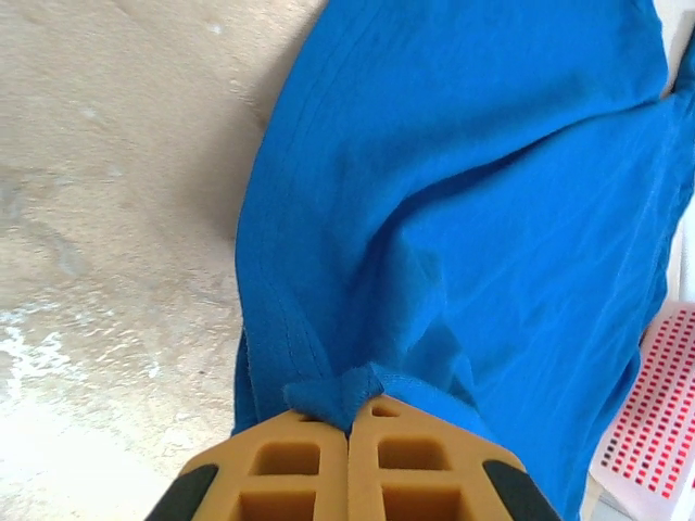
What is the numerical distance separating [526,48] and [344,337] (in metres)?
0.178

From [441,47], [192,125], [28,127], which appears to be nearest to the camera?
[28,127]

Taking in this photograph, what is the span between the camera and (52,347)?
11.5 cm

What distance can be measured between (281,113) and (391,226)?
0.063 metres

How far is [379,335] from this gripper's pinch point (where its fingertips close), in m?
0.072

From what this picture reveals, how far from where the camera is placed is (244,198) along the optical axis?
14.0cm

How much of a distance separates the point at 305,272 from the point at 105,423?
8.0cm

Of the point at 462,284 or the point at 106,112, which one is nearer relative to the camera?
the point at 106,112

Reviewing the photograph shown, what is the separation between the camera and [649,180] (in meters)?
0.380

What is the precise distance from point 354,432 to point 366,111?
0.125 metres

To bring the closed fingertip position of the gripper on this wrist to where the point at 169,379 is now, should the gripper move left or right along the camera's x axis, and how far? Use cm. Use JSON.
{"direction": "left", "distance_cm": 5.9}

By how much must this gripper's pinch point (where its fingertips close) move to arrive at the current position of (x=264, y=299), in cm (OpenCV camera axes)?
(-2.5, -2.1, 3.8)

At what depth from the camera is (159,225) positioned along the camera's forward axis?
0.414 feet

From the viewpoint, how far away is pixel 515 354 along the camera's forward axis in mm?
293

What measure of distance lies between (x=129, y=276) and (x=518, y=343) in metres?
0.254

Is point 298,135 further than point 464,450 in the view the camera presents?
Yes

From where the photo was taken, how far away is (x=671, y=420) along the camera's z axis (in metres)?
0.526

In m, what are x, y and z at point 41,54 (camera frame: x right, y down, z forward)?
(-0.071, -0.048, 0.099)

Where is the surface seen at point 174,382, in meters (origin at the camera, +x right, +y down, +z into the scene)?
(-0.057, 0.042, 0.142)

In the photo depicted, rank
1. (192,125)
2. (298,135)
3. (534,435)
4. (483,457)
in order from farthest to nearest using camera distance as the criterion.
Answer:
(534,435), (298,135), (192,125), (483,457)

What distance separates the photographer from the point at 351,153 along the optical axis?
0.160 meters

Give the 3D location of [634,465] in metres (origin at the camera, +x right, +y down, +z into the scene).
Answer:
(0.367, 0.261, 0.527)

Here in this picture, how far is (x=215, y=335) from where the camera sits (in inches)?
5.84

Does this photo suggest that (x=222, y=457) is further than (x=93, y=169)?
No

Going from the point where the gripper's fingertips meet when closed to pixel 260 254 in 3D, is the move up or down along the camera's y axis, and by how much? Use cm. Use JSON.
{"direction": "up", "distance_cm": 3.5}

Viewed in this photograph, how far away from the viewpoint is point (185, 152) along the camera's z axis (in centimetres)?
12.6

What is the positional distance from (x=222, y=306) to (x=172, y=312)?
1.7 cm
